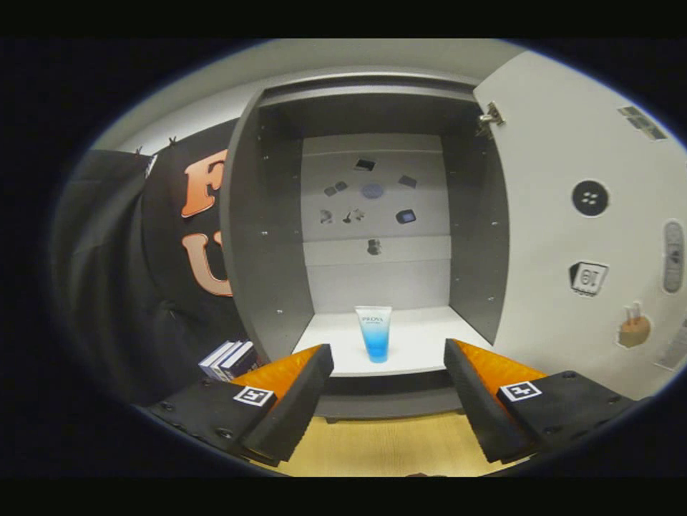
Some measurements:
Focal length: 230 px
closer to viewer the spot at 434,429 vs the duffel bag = Not in frame.
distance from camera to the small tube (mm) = 352
